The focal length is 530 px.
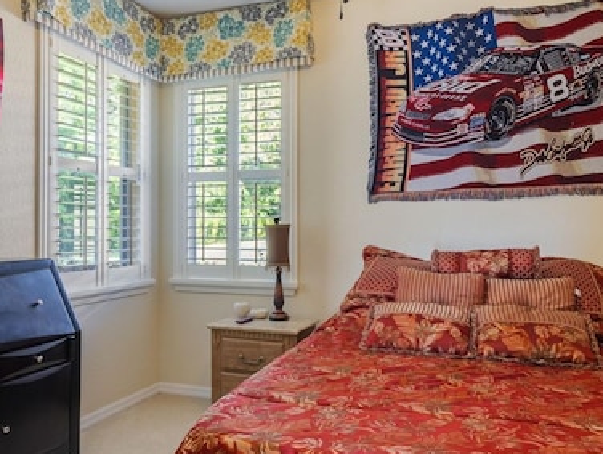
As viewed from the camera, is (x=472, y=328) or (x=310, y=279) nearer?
(x=472, y=328)

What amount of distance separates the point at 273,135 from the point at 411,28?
3.77 ft

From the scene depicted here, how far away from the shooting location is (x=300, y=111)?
12.0 ft

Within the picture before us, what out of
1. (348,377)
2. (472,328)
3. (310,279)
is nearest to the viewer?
(348,377)

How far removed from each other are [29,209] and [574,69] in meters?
3.15

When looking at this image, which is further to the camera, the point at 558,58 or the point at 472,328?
the point at 558,58

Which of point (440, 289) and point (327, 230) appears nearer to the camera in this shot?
point (440, 289)

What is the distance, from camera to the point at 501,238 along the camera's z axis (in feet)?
10.3

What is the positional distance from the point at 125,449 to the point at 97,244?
1259 mm

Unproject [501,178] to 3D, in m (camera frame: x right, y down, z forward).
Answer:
(1.19, -0.29, 3.13)

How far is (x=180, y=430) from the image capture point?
3.20m

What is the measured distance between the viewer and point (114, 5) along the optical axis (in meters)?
3.43

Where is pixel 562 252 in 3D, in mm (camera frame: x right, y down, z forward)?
(1505, 148, 3030)

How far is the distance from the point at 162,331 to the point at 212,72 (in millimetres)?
1941

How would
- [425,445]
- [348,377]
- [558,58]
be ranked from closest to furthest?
[425,445] < [348,377] < [558,58]

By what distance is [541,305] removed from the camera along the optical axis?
97.5 inches

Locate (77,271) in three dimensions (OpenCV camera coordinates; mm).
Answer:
(-1367, 274, 3249)

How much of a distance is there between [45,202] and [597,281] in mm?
3041

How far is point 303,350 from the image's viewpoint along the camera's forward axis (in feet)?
8.02

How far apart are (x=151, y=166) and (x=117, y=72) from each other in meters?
0.70

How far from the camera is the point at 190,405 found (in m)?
3.68

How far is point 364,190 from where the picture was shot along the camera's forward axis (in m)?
3.46

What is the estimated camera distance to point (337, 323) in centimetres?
284
